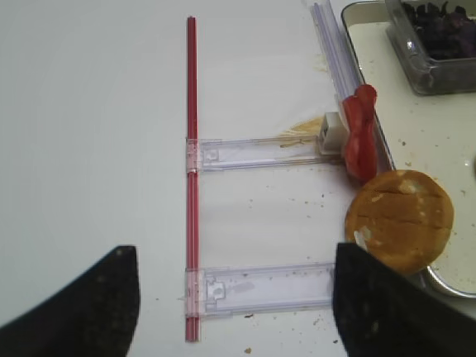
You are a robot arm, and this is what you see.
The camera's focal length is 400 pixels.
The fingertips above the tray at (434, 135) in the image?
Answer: no
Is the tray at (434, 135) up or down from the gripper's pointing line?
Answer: down
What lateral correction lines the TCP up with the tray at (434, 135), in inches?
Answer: 8.0 in right
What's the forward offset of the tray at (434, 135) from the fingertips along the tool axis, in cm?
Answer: 29.3 cm
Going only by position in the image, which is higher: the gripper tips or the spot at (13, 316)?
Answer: the gripper tips
